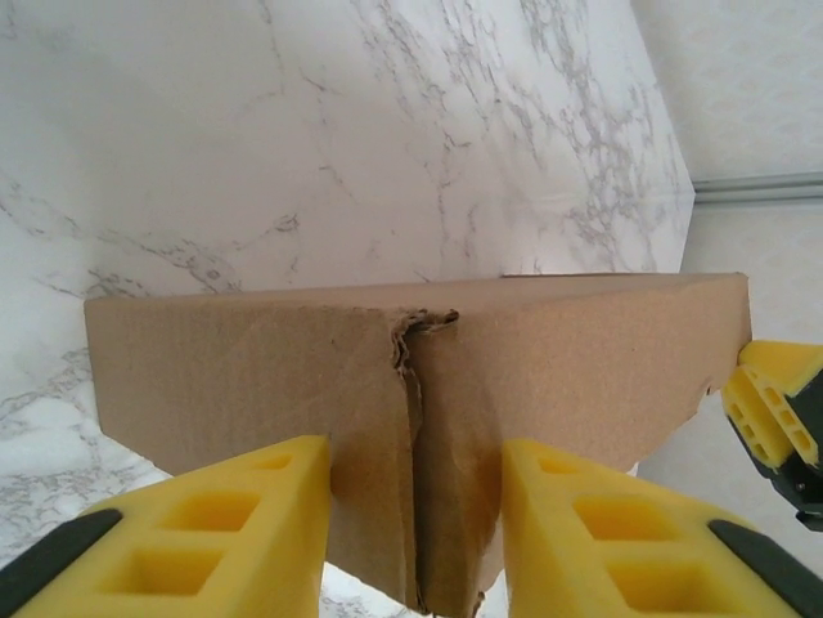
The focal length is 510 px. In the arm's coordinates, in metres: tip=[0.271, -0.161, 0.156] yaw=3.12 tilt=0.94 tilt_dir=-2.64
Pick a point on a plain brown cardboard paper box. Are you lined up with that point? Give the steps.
Plain brown cardboard paper box: pixel (425, 374)
Going straight down, the gripper lands at: (414, 463)
Error right in the image ≈ -0.007 m, after correcting for the viewing angle (in raw pixels, the point is right of the landing spot)
Error up in the image ≈ 0.020 m
Image right, in the arm's axes = (cos(yaw), sin(yaw)) = (cos(3.12), sin(3.12)) = (-1.000, 0.022)
Image up, in the arm's axes = (-sin(yaw), cos(yaw)) = (-0.022, -1.000)
Move = error right * image right + error up * image up = -0.007 * (-1.000, 0.022) + 0.020 * (-0.022, -1.000) = (0.007, -0.020) m
Target = tip + move = (0.271, -0.161) + (0.007, -0.020) = (0.278, -0.181) m
Distance to move = sqrt(0.007^2 + (-0.020)^2) = 0.021 m
Lined up (within 0.02 m)? 0.021 >= 0.02, so no
